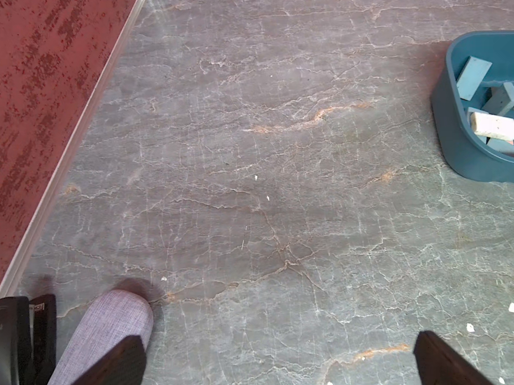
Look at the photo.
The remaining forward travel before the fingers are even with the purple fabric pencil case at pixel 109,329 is 4.0 inches.
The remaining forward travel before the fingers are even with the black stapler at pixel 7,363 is 3.2 inches.
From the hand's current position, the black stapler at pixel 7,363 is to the left.
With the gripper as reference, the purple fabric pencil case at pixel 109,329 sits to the left.
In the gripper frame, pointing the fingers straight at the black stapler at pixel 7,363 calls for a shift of 8.8 inches to the left and 5.3 inches down.
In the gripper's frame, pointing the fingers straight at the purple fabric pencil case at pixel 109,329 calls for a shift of 5.8 inches to the left and 4.8 inches down.
